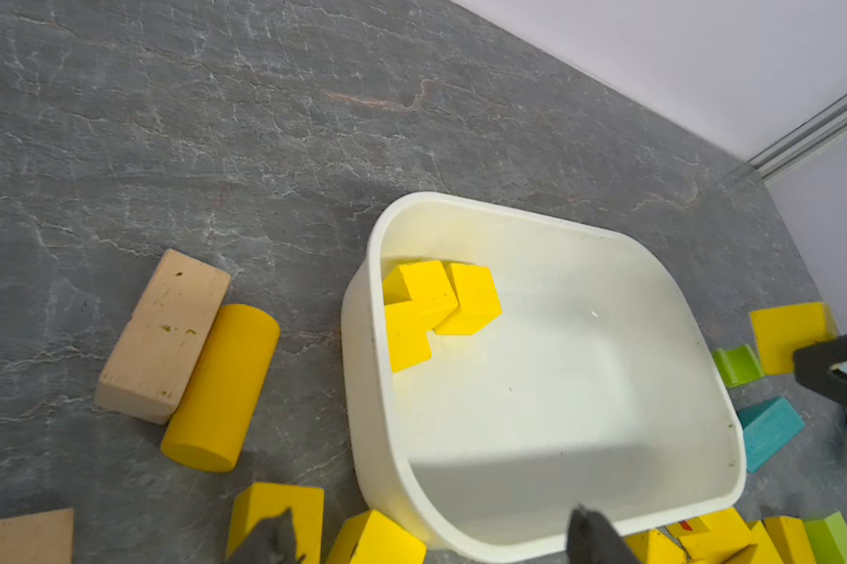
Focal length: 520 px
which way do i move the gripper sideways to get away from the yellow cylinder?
Right.
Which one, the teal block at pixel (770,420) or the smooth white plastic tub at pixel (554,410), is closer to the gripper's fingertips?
The smooth white plastic tub.
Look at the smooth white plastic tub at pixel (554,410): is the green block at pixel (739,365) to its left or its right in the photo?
Right.
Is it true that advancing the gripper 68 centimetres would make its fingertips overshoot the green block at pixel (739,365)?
Yes.
